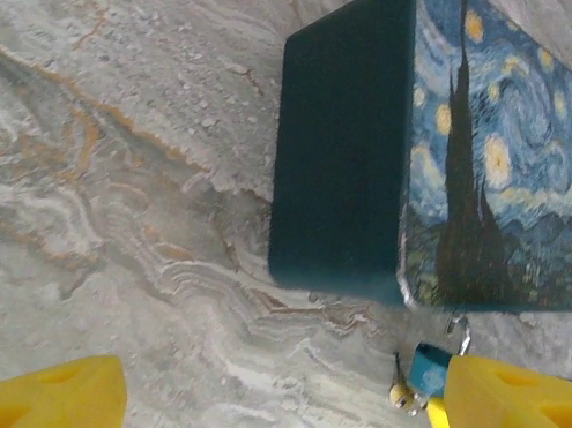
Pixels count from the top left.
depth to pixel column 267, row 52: 20.7 cm
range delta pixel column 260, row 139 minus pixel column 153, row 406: 3.8 cm
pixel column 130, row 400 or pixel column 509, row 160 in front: pixel column 130, row 400
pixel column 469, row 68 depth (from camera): 17.1 cm
